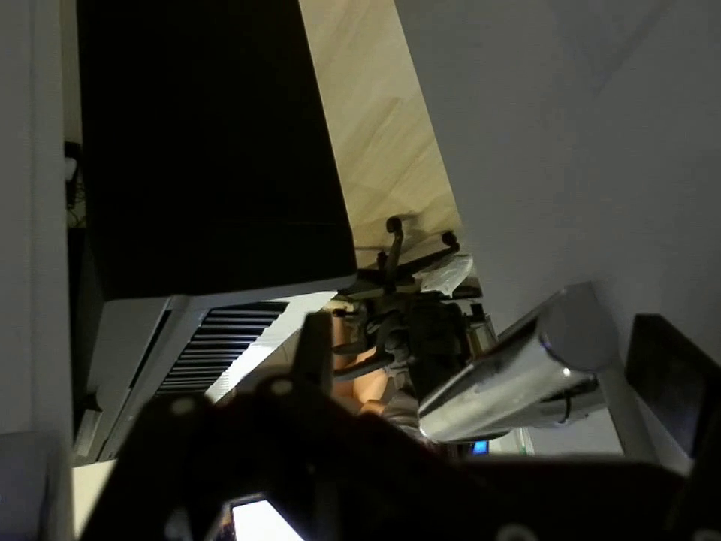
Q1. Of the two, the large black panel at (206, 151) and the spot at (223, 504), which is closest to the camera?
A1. The spot at (223, 504)

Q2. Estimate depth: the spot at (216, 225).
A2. About 0.577 metres

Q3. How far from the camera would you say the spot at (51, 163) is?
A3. About 0.253 metres

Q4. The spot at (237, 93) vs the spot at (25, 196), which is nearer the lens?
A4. The spot at (25, 196)

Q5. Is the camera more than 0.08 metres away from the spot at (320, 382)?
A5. Yes

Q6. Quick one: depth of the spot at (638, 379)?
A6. About 0.154 metres

